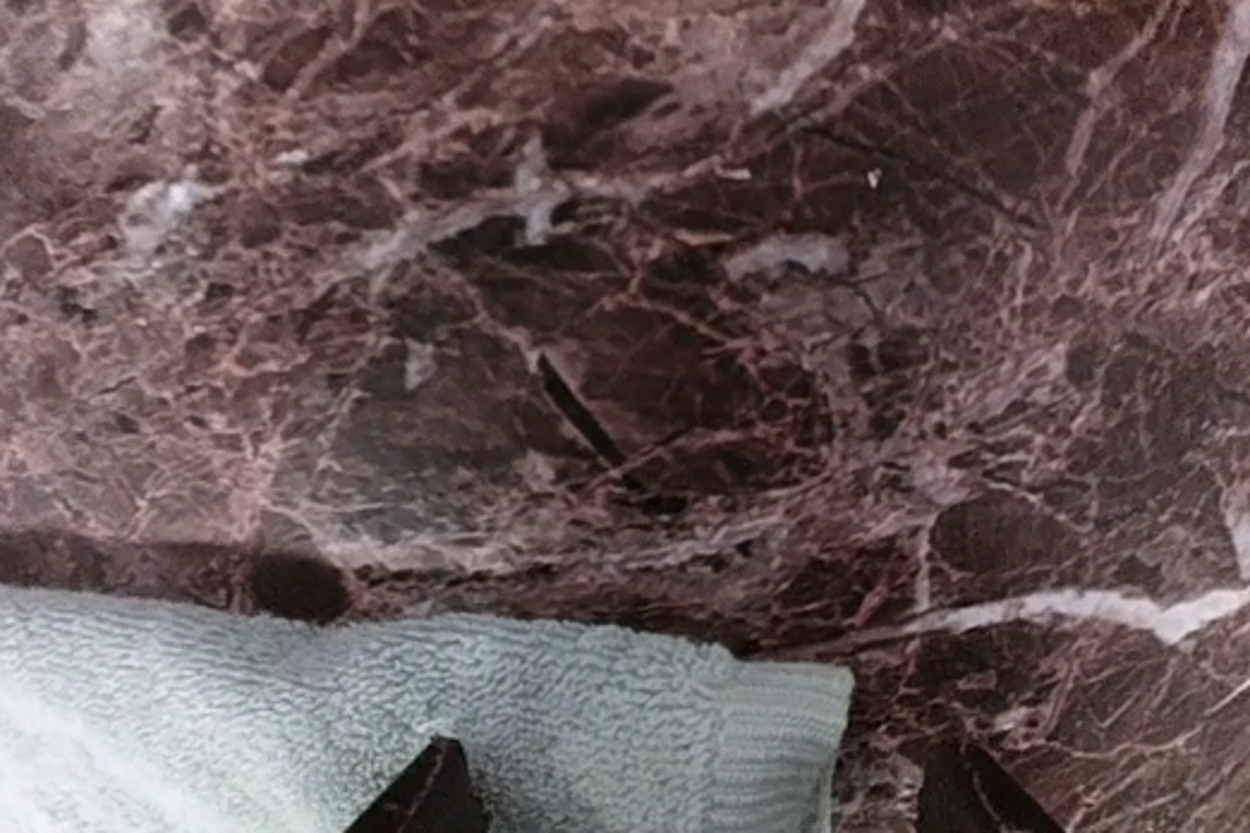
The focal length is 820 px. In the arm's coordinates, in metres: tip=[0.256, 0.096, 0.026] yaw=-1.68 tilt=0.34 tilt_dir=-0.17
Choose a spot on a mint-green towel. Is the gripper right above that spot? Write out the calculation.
Mint-green towel: at (159, 759)
Where the gripper would land: (701, 777)
Error right in the picture ≈ -0.081 m
Error up in the picture ≈ -0.005 m, after correcting for the viewing angle (in raw pixels, the point is above the landing spot)
Picture right, in the arm's axes = (cos(yaw), sin(yaw)) = (cos(-1.68), sin(-1.68)) = (-0.109, -0.994)
Picture up, in the arm's axes = (-sin(yaw), cos(yaw)) = (0.994, -0.109)
Move = error right × picture right + error up × picture up = -0.081 × (-0.109, -0.994) + (-0.005) × (0.994, -0.109) = (0.004, 0.081) m
Goal = tip + move = (0.256, 0.096) + (0.004, 0.081) = (0.260, 0.177) m
Distance to move = √(0.004² + 0.081²) = 0.081 m
Lined up (within 0.02 m)? 0.081 ≥ 0.02, so no
